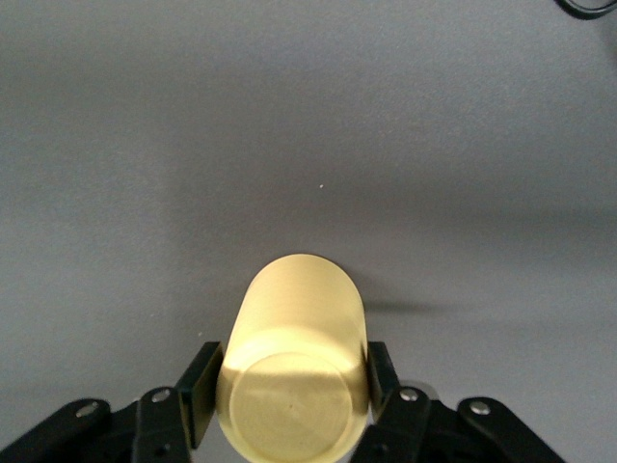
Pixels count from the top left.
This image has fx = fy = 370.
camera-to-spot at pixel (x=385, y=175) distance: 20.3cm.
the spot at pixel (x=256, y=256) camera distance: 20.9cm.
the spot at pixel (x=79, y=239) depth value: 21.0cm.
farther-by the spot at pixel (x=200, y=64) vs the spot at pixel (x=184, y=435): 10.8cm.
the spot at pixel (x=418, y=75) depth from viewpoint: 19.7cm.
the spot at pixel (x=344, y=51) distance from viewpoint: 19.6cm.
